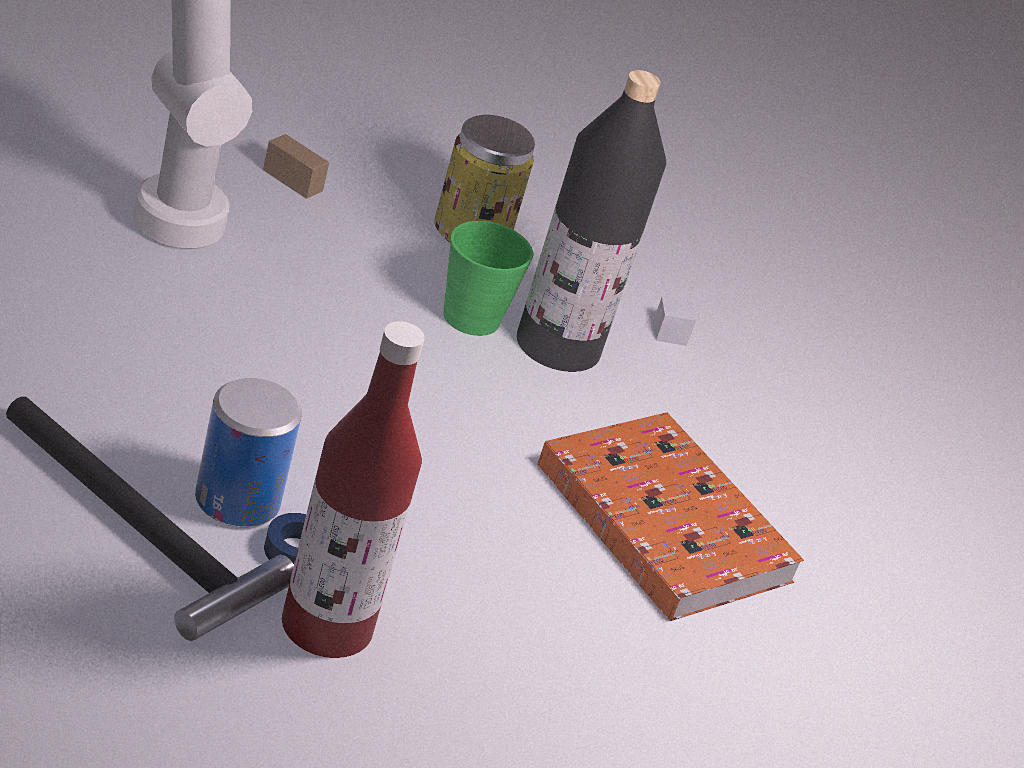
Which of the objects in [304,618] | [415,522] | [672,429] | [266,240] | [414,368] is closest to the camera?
[414,368]

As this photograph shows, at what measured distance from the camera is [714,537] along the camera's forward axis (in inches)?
71.12

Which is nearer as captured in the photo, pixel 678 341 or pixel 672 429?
pixel 672 429

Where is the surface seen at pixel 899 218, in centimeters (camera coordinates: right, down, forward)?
(46.2, -19.7, 240.4)

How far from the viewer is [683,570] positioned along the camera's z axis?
1.761 meters

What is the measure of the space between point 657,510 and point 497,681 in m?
0.260

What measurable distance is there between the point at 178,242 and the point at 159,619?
510 millimetres

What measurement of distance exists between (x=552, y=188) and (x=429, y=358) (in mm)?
382

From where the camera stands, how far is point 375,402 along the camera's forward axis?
1490mm

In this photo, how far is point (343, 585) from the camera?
156.7cm

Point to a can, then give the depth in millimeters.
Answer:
(247, 452), 1653 millimeters

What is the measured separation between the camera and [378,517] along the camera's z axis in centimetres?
152.8

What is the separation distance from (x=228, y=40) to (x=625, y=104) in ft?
1.241

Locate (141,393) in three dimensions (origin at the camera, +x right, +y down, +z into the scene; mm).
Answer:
(-333, 9, 1814)

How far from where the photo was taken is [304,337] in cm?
193.8

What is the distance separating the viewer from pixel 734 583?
1.773 meters

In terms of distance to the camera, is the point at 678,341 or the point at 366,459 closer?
the point at 366,459

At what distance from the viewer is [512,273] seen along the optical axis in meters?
1.956

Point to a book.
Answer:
[669, 515]
